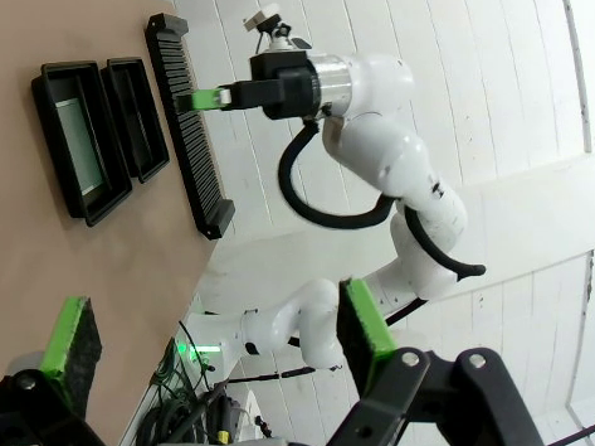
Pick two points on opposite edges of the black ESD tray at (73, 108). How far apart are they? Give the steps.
Physical span ≈ 19.1 cm
Edges: (59, 62), (105, 216)
Apparent span = √((105 - 59)² + (216 - 62)²) = 161 px
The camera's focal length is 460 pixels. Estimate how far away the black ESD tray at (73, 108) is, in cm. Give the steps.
Depth = focal length × physical span / apparent span = 460 × 19.1 / 161 = 54.6 cm
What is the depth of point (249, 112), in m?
2.065
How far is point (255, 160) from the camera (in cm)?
209.9
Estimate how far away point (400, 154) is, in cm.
54.5
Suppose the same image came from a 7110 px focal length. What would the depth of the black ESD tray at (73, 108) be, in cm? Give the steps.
Depth = focal length × physical span / apparent span = 7110 × 19.1 / 161 = 843.5 cm
